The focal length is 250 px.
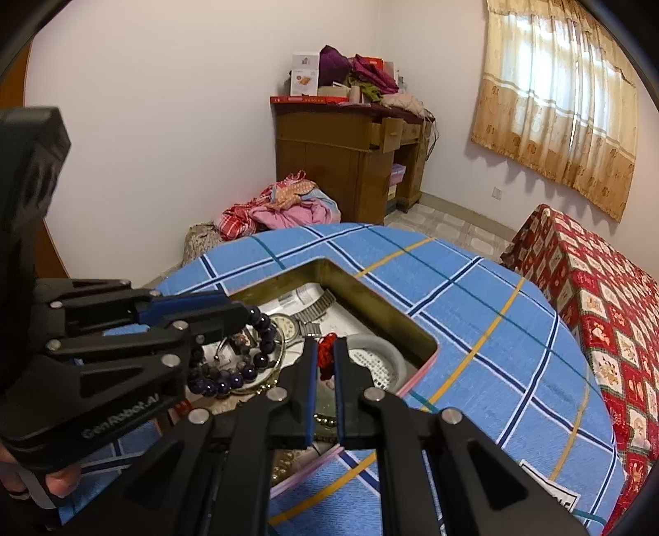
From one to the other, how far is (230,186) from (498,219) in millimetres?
2020

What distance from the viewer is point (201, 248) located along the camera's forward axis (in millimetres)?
1044

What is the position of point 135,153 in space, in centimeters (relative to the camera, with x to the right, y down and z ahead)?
(-72.9, -50.1, 69.2)

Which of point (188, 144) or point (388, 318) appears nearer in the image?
point (388, 318)

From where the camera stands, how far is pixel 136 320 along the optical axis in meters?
0.109

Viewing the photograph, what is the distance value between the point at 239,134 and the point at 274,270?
1.097 meters

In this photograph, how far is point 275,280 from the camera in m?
0.230

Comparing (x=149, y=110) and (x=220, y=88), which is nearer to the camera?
(x=149, y=110)

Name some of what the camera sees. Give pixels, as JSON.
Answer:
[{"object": "red-tasselled strand", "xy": [326, 355]}]

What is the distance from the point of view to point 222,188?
113.0 cm

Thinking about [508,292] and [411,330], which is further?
[508,292]

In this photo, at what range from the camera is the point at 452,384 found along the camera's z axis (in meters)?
0.188

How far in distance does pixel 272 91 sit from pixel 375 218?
36.32 inches

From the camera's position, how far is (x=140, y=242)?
2.924 feet

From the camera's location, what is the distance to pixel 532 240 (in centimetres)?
84.3

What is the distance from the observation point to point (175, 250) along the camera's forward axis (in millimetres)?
1063

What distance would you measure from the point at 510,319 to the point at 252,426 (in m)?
0.300

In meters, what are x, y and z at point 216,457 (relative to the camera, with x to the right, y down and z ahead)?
(-0.033, 0.056, 0.061)
